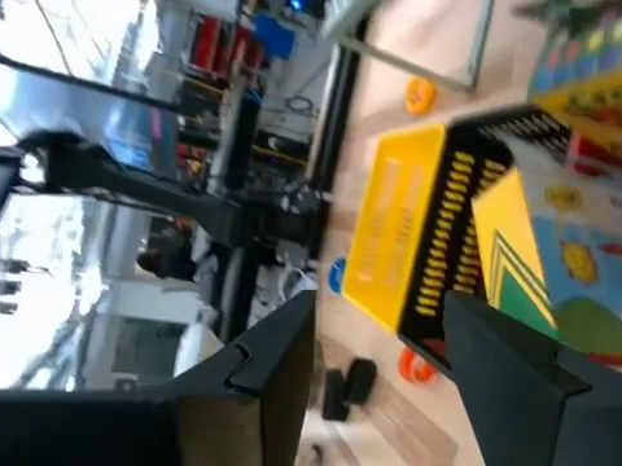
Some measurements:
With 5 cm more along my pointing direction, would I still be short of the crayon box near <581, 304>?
Nope
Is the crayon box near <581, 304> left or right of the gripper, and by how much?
Right 6.9 cm
